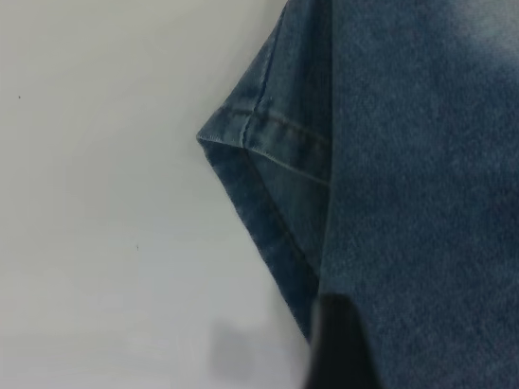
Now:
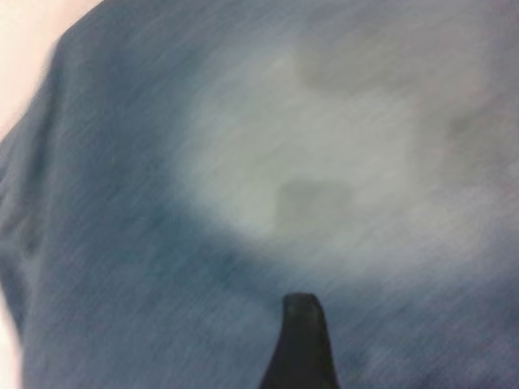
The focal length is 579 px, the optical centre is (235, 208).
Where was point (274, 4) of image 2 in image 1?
out of view
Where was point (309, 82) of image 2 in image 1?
out of view
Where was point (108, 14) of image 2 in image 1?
out of view
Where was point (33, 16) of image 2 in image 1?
out of view
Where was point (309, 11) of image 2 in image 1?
out of view
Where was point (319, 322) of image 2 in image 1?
on the gripper
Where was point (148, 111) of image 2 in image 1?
out of view
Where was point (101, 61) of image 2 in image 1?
out of view
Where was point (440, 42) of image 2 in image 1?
out of view
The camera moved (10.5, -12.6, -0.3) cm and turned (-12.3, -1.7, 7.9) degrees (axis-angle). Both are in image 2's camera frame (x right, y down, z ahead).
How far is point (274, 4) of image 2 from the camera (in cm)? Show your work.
In image 1: out of view, so can't triangulate
Depth by eye ≈ 21.4 cm
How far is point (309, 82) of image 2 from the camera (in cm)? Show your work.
In image 1: out of view, so can't triangulate
Depth by eye ≈ 21.1 cm
